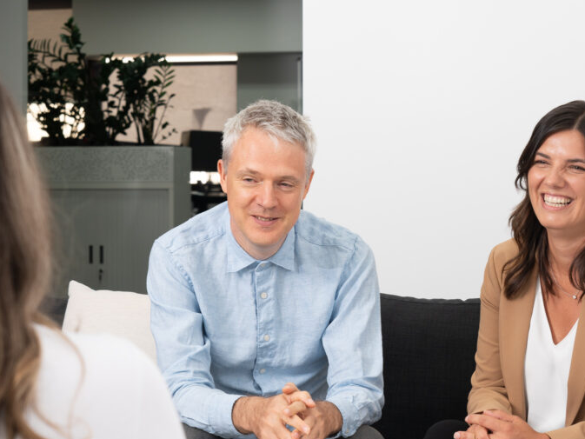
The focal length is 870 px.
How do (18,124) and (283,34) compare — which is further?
(283,34)

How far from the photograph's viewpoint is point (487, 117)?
3016mm

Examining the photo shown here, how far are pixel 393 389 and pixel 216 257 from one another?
2.28 ft

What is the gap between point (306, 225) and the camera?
2235mm

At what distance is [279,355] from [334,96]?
1288 millimetres

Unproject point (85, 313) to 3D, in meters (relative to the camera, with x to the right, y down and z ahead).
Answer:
(-0.61, 0.28, 2.55)

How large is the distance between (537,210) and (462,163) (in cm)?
98

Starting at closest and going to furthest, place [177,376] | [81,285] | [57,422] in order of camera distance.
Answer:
[57,422]
[177,376]
[81,285]

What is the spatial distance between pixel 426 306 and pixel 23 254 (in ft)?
6.31

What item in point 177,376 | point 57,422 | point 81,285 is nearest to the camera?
point 57,422

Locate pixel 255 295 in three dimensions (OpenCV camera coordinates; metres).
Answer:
(-0.09, 0.19, 2.13)

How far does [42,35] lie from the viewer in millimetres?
5089

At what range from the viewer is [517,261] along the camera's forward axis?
216cm

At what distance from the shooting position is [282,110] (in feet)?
6.84

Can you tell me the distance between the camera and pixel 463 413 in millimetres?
2472

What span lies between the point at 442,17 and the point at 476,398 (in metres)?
1.46

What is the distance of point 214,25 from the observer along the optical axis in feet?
15.5

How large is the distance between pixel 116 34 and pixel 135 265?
52.9 inches

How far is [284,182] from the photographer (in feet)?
6.76

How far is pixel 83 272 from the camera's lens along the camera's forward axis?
4831 mm

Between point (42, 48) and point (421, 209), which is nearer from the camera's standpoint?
point (421, 209)

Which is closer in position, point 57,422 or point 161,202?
point 57,422

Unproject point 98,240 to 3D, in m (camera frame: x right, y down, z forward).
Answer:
(-1.07, 0.11, 4.78)
